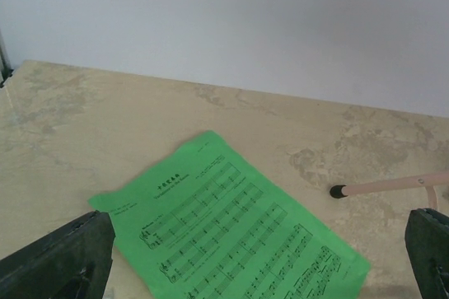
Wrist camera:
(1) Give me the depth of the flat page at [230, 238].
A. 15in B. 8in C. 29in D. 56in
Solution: A
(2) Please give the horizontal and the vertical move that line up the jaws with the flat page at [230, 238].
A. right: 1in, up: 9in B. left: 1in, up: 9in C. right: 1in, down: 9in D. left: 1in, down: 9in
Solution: D
